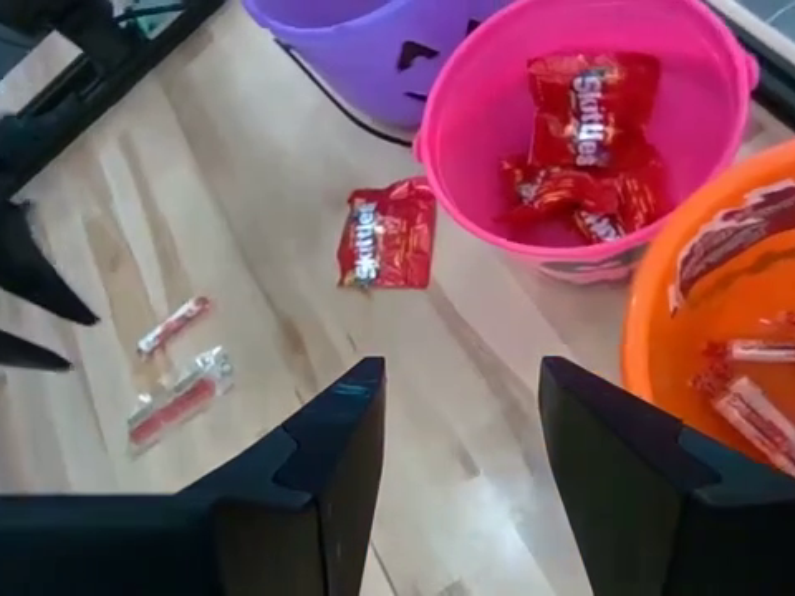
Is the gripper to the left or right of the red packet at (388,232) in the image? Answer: Right.
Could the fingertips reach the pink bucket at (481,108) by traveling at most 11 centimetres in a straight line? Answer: Nope.
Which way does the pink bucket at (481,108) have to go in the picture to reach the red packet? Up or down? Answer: Down.
